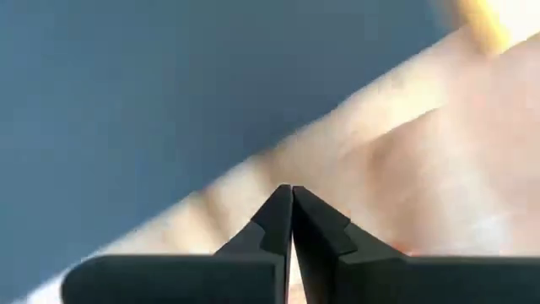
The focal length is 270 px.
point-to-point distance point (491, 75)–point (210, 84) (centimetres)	12
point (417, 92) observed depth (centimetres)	11
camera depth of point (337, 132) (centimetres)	12
